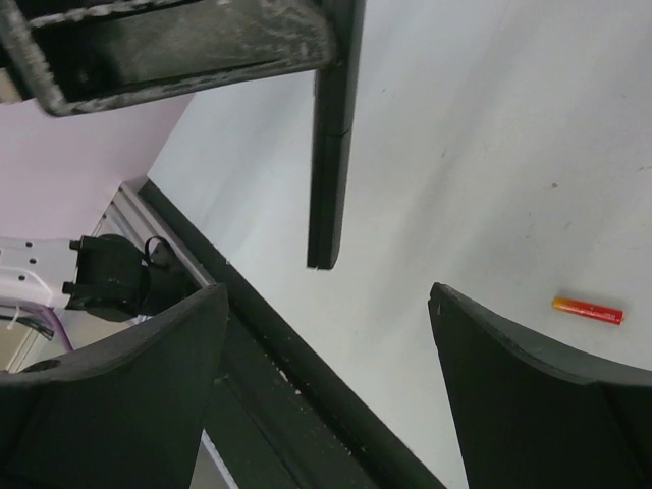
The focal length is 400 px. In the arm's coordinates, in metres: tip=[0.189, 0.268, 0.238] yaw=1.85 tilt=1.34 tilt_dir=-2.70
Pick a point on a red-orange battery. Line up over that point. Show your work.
Red-orange battery: at (585, 310)
Where the gripper would land: (482, 356)
Error right in the picture ≈ 0.078 m
Error up in the picture ≈ 0.025 m
Picture right, in the arm's axes = (cos(yaw), sin(yaw)) = (cos(1.85), sin(1.85)) = (-0.276, 0.961)
Picture up, in the arm's axes = (-sin(yaw), cos(yaw)) = (-0.961, -0.276)
Move = error right * picture right + error up * picture up = 0.078 * (-0.276, 0.961) + 0.025 * (-0.961, -0.276) = (-0.046, 0.068) m
Target = tip + move = (0.189, 0.268) + (-0.046, 0.068) = (0.143, 0.336) m
Distance to move = sqrt((-0.046)^2 + 0.068^2) = 0.082 m
Lined up already (within 0.02 m)? 0.082 >= 0.02, so no
